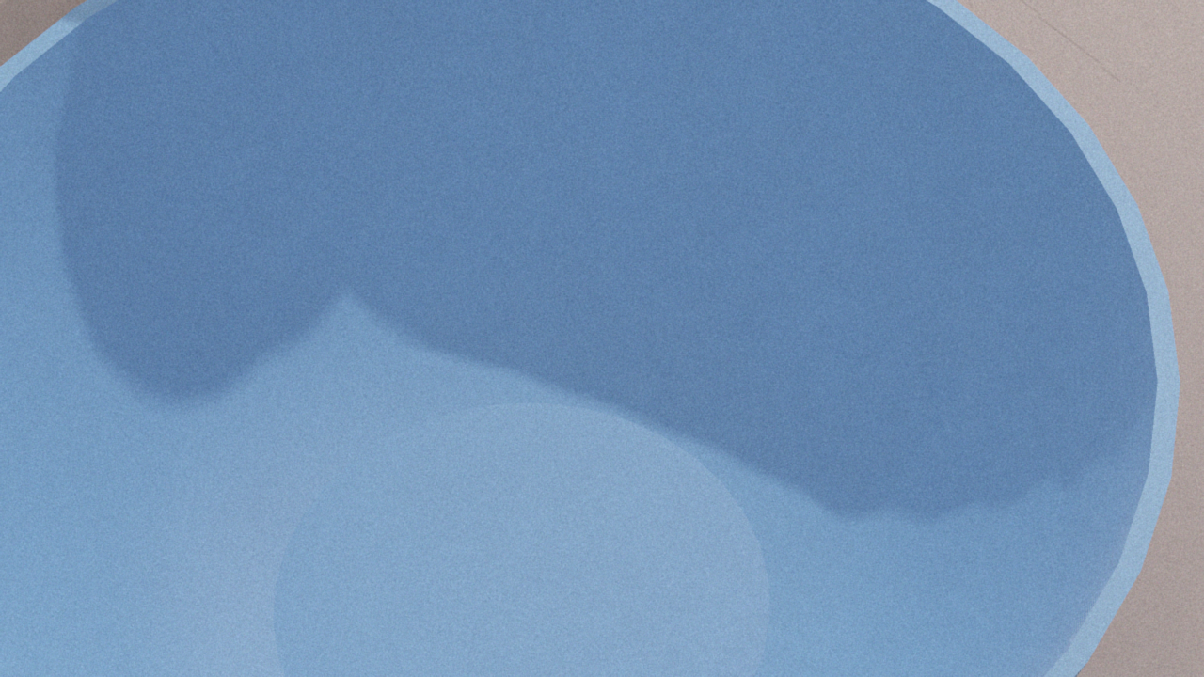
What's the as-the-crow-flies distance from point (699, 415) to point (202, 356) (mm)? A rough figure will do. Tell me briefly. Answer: Best guess: 77 mm.
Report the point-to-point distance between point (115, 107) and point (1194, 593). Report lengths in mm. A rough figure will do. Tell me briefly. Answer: 178 mm or so.
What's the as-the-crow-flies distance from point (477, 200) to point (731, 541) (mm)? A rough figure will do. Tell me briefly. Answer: It's about 69 mm.
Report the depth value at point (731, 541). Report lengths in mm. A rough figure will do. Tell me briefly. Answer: Close to 540 mm.
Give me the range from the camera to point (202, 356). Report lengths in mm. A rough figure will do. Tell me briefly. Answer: 547 mm or so.
